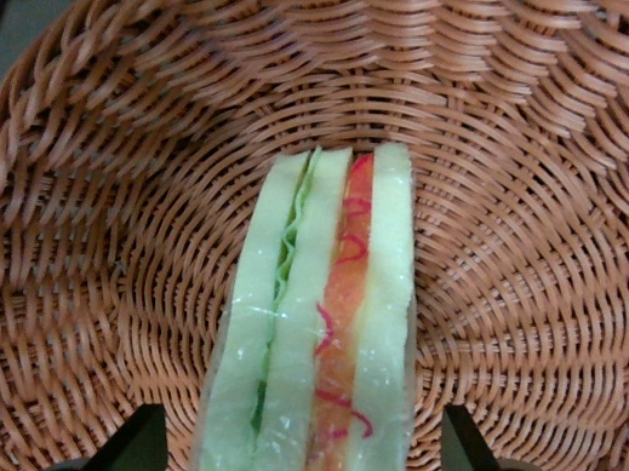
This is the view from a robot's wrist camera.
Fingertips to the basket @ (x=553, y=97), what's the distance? 0.134 metres.
